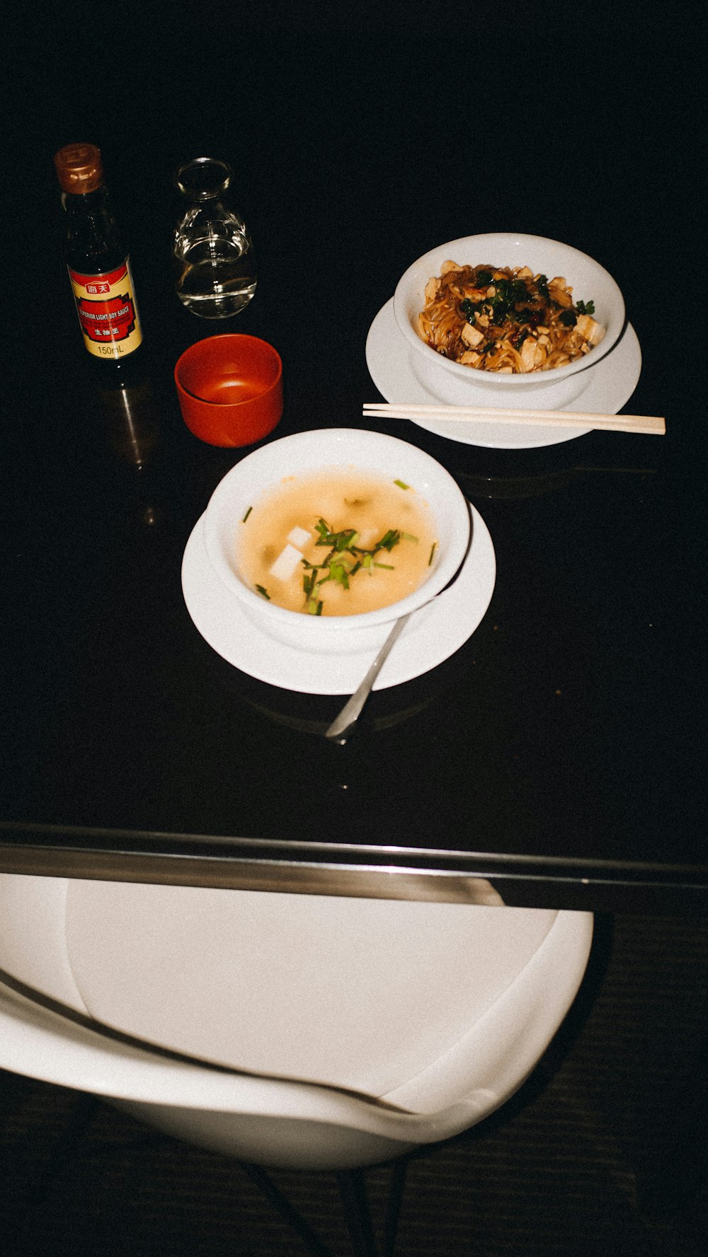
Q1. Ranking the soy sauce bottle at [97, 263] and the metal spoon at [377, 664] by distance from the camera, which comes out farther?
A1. That would be the soy sauce bottle.

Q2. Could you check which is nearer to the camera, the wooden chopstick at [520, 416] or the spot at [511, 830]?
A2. It's the spot at [511, 830].

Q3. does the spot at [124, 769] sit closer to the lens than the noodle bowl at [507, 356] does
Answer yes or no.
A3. yes

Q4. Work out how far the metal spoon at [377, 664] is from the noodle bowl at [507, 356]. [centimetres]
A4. That's roughly 26.8 cm.

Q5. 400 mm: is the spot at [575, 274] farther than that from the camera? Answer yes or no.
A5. yes

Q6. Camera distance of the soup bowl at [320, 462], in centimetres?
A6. Approximately 73.0 cm.

